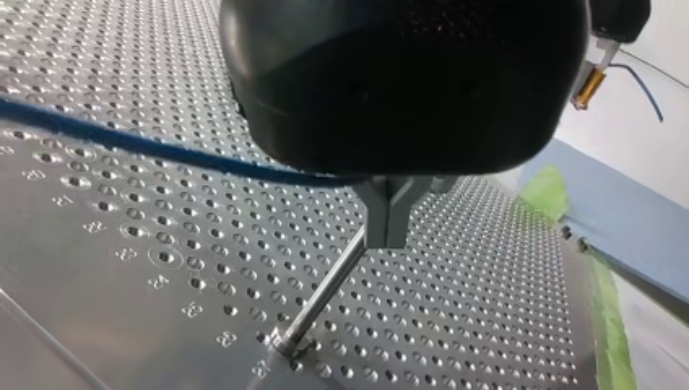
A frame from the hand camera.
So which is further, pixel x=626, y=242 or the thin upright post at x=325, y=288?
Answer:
pixel x=626, y=242
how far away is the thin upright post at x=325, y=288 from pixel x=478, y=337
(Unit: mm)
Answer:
169 mm
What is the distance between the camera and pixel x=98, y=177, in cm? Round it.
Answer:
25 cm
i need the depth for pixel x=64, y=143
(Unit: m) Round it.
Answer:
0.26 m
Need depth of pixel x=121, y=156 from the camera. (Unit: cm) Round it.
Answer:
28 cm
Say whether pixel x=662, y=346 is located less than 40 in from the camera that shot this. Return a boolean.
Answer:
true
